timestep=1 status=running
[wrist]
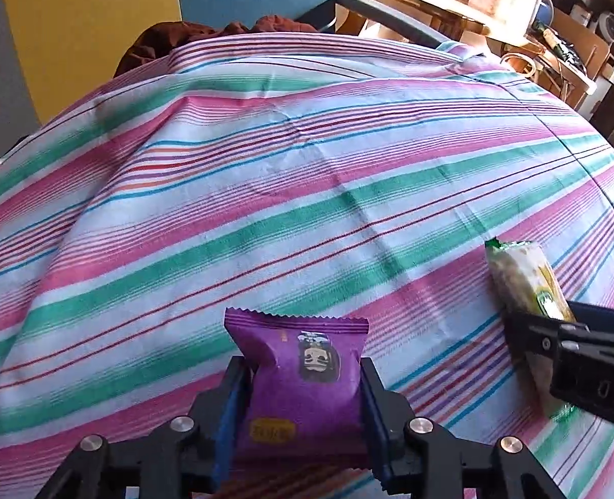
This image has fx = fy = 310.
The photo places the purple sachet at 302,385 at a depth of 3.6 in.
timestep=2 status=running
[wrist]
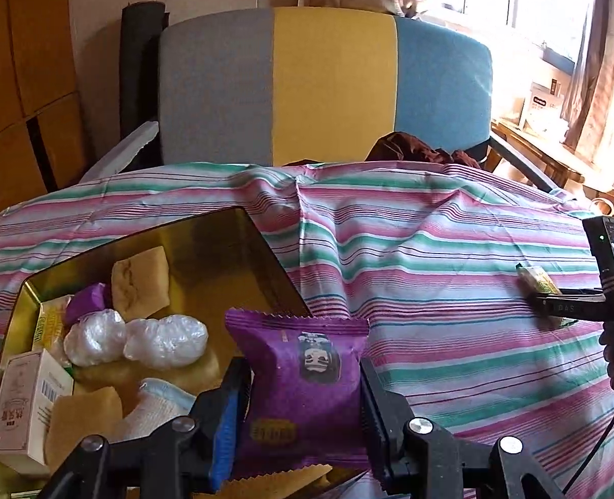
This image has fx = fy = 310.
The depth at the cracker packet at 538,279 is 12.4 in.
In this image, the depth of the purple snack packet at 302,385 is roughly 3.5 in.
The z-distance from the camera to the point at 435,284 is 12.5 in.
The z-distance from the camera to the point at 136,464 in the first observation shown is 2.2 in.
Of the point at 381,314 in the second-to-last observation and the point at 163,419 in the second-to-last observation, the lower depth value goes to the point at 163,419 in the second-to-last observation.
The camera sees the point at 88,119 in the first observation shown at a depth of 6.3 in.
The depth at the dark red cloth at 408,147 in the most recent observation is 27.0 in.
